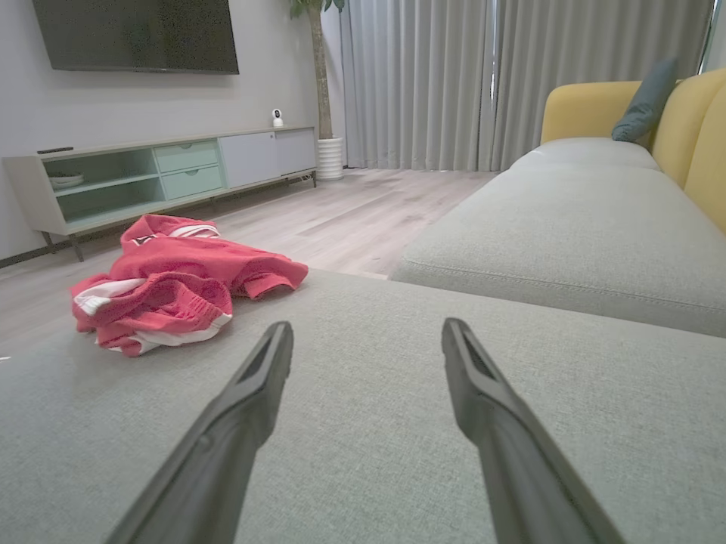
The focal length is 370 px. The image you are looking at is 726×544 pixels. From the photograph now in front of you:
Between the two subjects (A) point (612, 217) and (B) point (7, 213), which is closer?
(A) point (612, 217)

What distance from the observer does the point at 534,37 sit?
316.1 cm

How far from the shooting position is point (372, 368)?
0.293 meters

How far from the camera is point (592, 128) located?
2.357 m

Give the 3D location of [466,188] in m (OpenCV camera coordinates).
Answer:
(0.812, -0.648, 2.968)

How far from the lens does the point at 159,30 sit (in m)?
2.286

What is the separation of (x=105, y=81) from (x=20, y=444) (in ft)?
8.236

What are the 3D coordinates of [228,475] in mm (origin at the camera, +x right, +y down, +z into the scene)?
(-25, 38, 66)

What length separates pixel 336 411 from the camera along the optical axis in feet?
0.827

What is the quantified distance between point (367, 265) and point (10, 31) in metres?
2.003

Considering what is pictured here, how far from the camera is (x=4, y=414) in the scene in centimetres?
29.0

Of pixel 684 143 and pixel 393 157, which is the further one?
pixel 393 157

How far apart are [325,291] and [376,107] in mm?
3963

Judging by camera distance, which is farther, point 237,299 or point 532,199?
point 532,199

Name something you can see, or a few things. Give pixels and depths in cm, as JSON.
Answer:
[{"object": "garment", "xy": [176, 284], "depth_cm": 37.3}]

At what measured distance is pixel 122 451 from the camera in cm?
24.0

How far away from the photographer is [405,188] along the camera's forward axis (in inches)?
120.14

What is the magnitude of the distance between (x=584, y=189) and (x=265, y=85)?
2.913 meters
